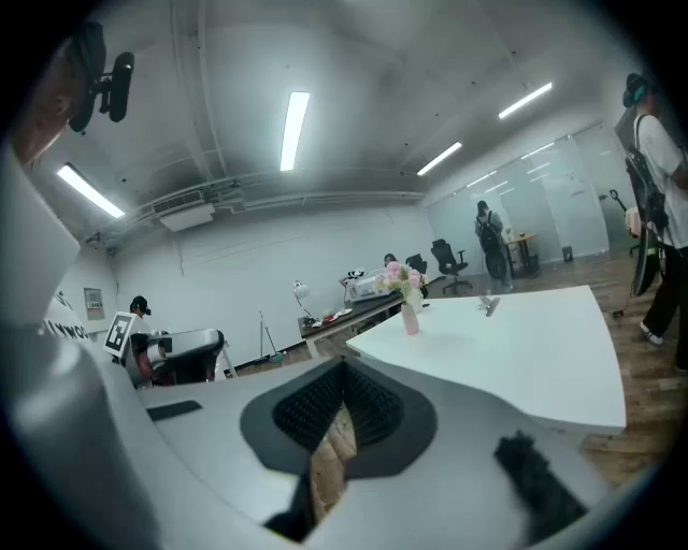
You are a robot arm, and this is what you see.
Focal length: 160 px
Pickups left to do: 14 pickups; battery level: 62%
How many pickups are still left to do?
14 pickups
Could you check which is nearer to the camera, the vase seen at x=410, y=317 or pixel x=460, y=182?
the vase seen at x=410, y=317
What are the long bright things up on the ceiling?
Ceiling lights
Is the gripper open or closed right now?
The gripper looks partly open, with its tips touching or nearly so at the far end and a gap nearer the camera.
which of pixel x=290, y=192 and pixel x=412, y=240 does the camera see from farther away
pixel x=412, y=240
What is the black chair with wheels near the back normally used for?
It is normally used for sitting on, usually at a desk.
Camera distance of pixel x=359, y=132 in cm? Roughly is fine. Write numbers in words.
two hundred sixty-four centimetres
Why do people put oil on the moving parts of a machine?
Oil reduces friction, so the parts move smoothly and wear out more slowly.
